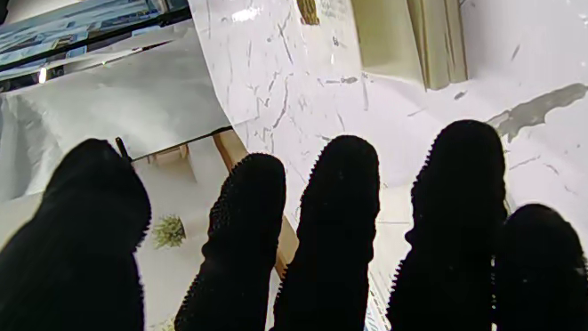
viewer distance to the point at column 78, row 117: 2.530 m
the point at column 108, row 32 z-depth: 1.547 m
farther one between the point at column 311, row 95 and the point at column 197, row 86: the point at column 197, row 86
the point at column 517, row 109 range from camera: 0.151 m
the point at column 471, row 0 depth value: 0.155 m
